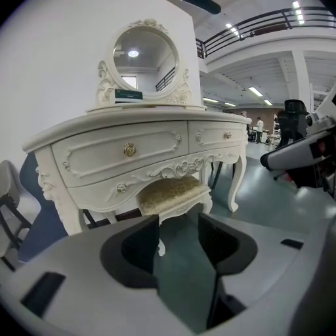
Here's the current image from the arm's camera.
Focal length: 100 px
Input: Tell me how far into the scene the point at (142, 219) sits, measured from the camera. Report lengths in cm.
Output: 8.0 cm
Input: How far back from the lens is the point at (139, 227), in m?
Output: 0.066 m
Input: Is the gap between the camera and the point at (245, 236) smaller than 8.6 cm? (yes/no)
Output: Yes
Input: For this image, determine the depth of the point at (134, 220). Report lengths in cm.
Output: 7.7 cm
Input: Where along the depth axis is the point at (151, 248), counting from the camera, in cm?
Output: 7.2 cm
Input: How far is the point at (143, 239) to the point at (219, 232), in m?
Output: 0.058 m
